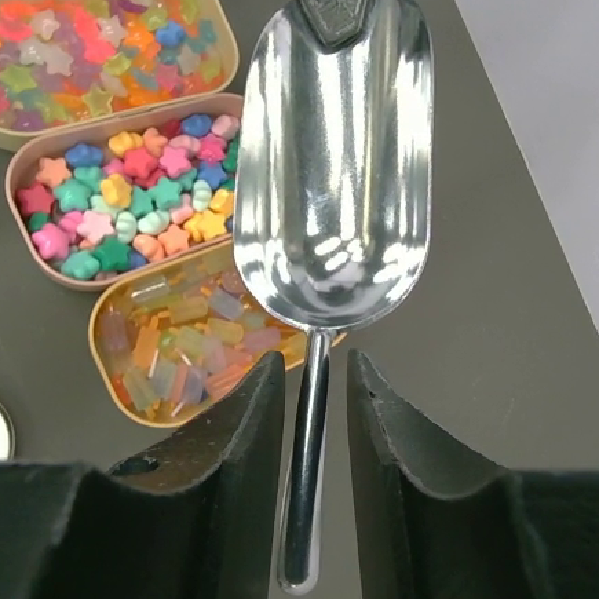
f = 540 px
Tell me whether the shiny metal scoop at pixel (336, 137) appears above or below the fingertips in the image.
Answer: Above
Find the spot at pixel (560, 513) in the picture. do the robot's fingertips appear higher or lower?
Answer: Higher
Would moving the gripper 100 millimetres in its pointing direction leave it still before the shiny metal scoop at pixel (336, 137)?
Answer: No
